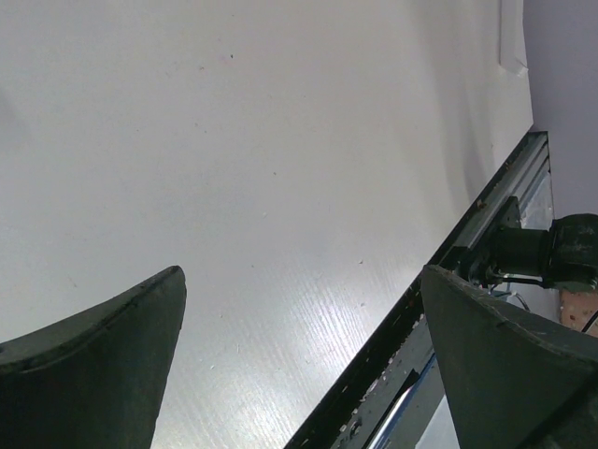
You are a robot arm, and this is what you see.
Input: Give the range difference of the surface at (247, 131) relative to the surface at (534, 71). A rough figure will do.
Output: -43 centimetres
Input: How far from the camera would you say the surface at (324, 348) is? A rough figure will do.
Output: 32 centimetres
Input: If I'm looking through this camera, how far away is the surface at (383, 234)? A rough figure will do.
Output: 37 centimetres
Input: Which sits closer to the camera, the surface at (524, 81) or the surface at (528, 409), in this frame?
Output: the surface at (528, 409)
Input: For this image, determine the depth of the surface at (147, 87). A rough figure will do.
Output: 21 centimetres
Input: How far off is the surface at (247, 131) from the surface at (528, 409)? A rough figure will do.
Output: 22 centimetres
